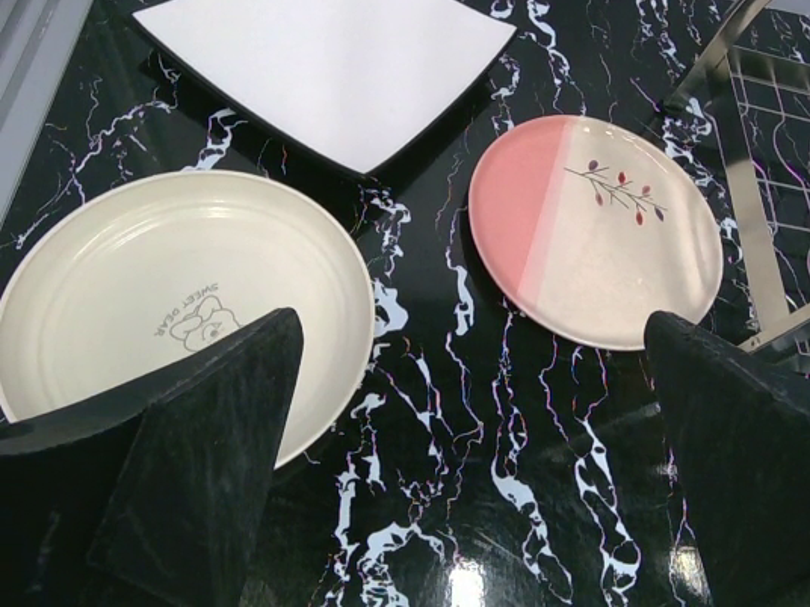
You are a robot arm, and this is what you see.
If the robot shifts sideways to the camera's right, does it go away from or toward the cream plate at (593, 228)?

Toward

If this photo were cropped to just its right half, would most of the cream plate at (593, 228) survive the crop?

Yes

